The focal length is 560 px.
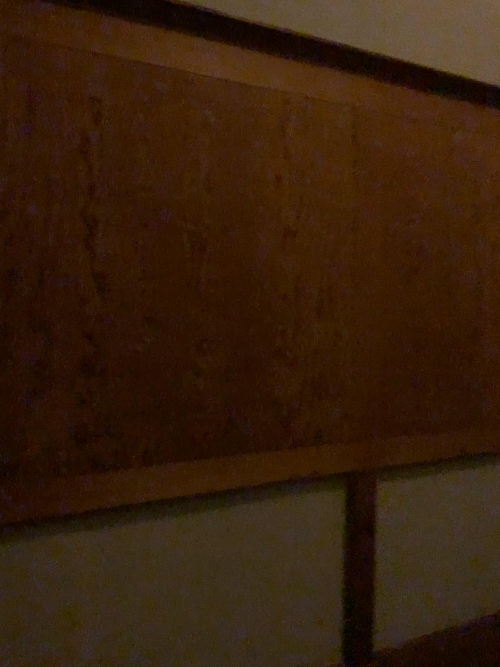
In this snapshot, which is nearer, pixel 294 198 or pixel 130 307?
pixel 130 307

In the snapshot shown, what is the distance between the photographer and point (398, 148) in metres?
1.98

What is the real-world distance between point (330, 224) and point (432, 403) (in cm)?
79

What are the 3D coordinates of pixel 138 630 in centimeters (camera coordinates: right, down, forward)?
(-32, 88, 161)

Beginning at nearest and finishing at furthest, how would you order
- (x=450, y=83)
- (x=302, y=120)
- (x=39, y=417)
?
1. (x=39, y=417)
2. (x=302, y=120)
3. (x=450, y=83)

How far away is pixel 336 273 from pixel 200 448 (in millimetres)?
721

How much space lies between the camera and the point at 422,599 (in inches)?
84.2

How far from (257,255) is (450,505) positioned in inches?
51.1

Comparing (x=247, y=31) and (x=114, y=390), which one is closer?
(x=114, y=390)

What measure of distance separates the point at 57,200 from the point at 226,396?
73cm

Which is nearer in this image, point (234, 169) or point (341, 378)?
point (234, 169)

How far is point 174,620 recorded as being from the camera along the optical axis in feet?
5.46

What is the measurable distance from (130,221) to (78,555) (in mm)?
918

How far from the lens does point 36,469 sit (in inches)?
56.5

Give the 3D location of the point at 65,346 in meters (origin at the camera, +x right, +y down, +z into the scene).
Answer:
(-0.48, 0.05, 1.46)

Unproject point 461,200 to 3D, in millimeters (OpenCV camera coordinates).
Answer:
(806, -477, 2127)

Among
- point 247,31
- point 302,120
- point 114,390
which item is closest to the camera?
point 114,390

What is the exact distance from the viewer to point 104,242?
4.90 ft

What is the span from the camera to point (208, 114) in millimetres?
1624

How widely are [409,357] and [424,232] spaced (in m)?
0.46

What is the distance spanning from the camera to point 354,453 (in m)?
1.93

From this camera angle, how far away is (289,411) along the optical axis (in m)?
1.80

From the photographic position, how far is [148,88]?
5.03 feet
